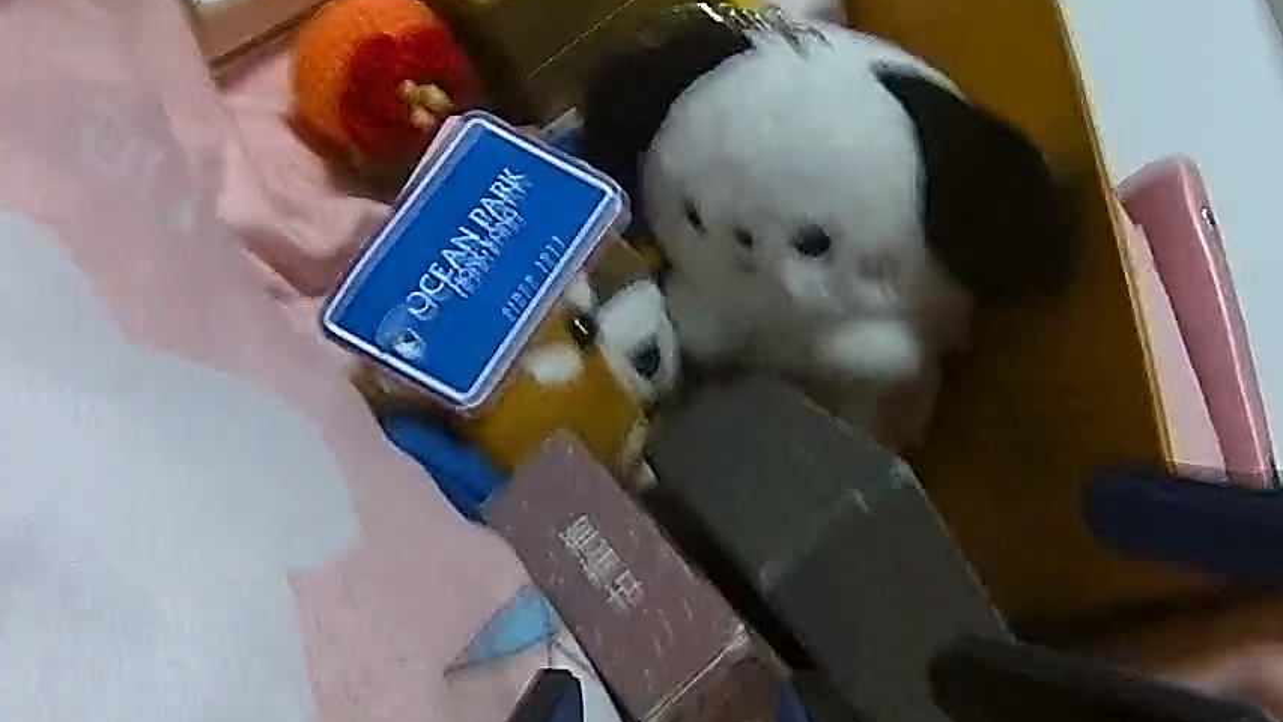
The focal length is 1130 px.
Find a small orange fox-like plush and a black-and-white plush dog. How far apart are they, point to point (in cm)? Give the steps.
Small orange fox-like plush: pixel (579, 394), depth: about 22.5 cm
Black-and-white plush dog: pixel (818, 212), depth: about 22.2 cm
Gap in the image plane: about 6.0 cm
Depth gap = 22.5 - 22.2 = 0.3 cm
Distance = sqrt(gap in the image plane^2 + depth gap^2) = sqrt(6.0^2 + 0.3^2) = 6.0 cm
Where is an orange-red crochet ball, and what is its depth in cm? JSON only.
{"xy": [369, 78], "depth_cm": 24.1}
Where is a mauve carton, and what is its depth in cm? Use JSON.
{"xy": [632, 603], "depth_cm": 18.7}
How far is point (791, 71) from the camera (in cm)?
22.5
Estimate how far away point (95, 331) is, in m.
0.147
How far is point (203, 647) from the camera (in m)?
0.129
